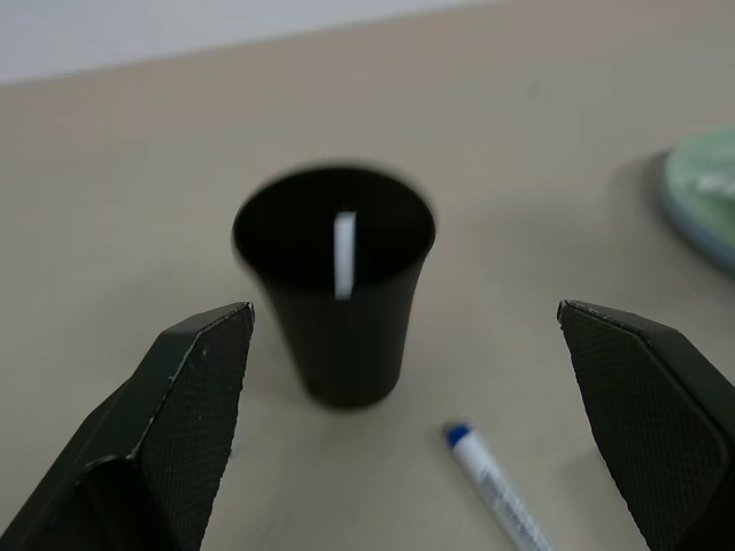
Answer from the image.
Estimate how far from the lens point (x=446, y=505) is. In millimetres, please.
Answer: 209
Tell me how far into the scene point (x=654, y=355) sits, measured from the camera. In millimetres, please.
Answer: 70
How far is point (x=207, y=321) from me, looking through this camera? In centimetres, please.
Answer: 8.3
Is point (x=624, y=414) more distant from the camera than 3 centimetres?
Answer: Yes.
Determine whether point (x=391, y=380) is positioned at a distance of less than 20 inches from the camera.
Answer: Yes.
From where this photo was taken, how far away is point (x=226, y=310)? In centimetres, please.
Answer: 9.5
